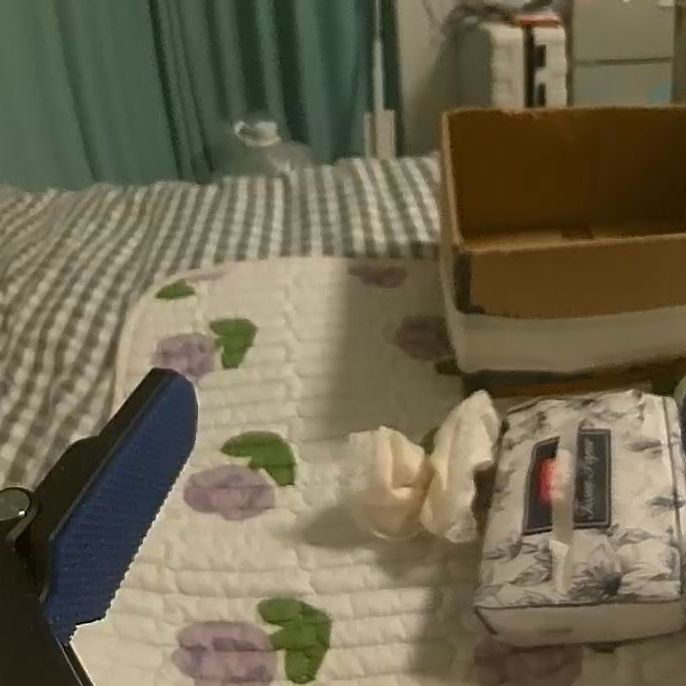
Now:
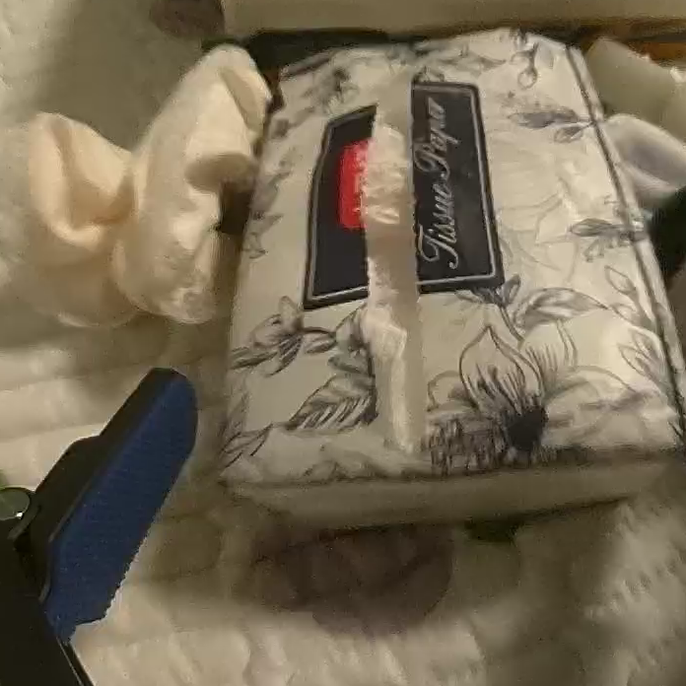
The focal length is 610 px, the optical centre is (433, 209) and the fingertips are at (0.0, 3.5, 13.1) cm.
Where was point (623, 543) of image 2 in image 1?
[669, 655]
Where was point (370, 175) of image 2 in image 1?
[554, 476]
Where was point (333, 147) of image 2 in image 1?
[537, 458]
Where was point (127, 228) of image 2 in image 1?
[432, 494]
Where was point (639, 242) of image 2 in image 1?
[679, 507]
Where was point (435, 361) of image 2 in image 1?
[577, 558]
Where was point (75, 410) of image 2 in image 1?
[375, 582]
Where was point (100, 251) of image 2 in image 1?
[408, 502]
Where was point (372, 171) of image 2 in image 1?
[556, 474]
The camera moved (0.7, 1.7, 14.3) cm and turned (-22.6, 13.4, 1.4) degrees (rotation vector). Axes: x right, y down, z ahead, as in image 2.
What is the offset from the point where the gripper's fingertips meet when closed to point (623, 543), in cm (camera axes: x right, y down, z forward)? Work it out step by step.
Match in image 1: (669, 655)
Lens distortion: too large to triangulate
Estimated depth ≈ 12.0 cm
Right of the camera ≈ 4.4 cm
Down from the camera ≈ 7.7 cm
From the fingertips = (right, down, depth) - fingertips = (4.4, 7.7, 12.0) - (0.0, 3.5, 13.1) = (4.4, 4.2, -1.1) cm
Would closing now pinch that exact spot? no
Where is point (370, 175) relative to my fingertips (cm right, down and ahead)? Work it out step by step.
Match in image 1: (554, 476)
Lens distortion: too large to triangulate
Estimated depth ≈ 12.1 cm
Right of the camera = (x - centre x) × depth / focal length = (370 - 433) × 12.1 / 610 = -1.2 cm
Down from the camera = (y - centre y) × depth / focal length = (175 - 209) × 12.1 / 610 = -0.7 cm
From the fingertips = (right, down, depth) - fingertips = (-1.2, -0.7, 12.1) - (0.0, 3.5, 13.1) = (-1.2, -4.2, -1.0) cm
Would closing now pinch that exact spot? no
